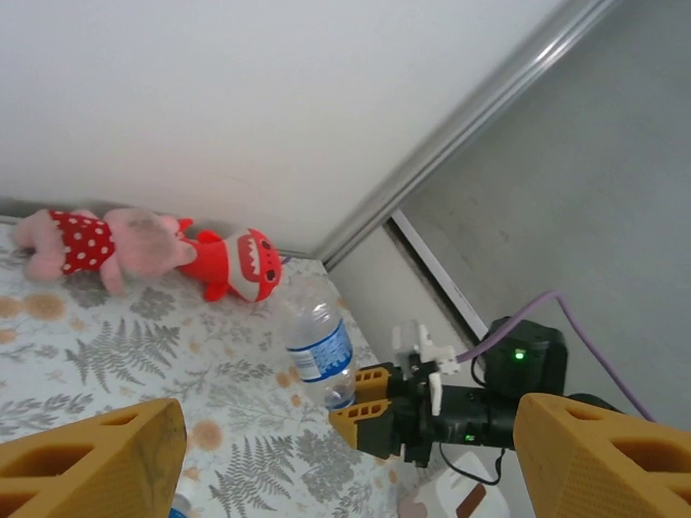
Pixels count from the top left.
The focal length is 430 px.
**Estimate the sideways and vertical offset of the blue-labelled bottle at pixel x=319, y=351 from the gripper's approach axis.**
Left: 2.4 cm, down: 16.2 cm

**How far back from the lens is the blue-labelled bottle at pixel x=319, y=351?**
37.5 cm

